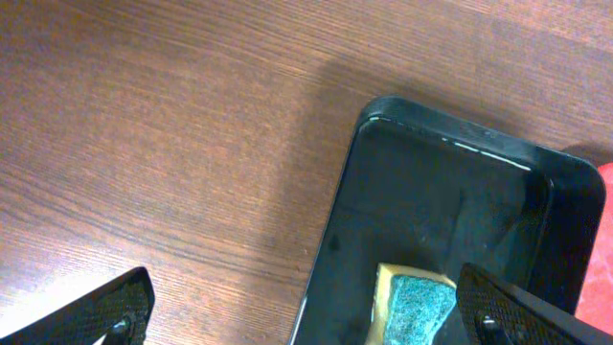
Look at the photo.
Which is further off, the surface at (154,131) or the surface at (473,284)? The surface at (154,131).
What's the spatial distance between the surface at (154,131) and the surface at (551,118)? 33.3 centimetres.
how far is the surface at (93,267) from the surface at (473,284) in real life 26.6 centimetres.
